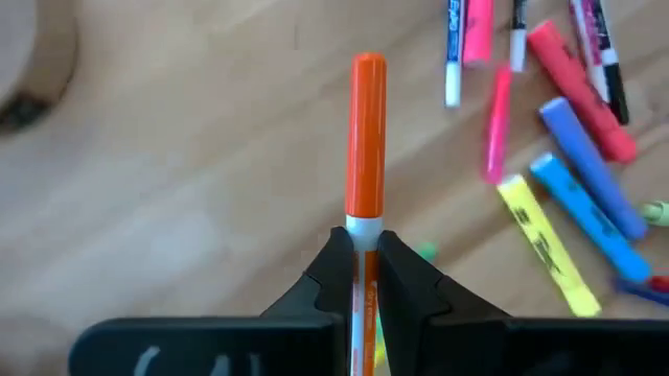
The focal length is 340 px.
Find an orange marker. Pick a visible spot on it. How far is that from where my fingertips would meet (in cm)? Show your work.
Where the fingertips would meet: at (368, 250), depth ≈ 11.0 cm
Orange marker: at (366, 167), depth ≈ 9.5 cm
Forward = object depth - fingertip depth = 9.5 - 11.0 = -1.5 cm
Right of the fingertips ≈ -0.2 cm
Down from the fingertips ≈ -2.6 cm
Distance = √(forward² + right² + down²) = √((-1.5)² + (-0.2)² + (-2.6)²) = 3.0 cm
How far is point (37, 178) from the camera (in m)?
0.216
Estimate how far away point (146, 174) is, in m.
0.223
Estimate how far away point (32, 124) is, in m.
0.213
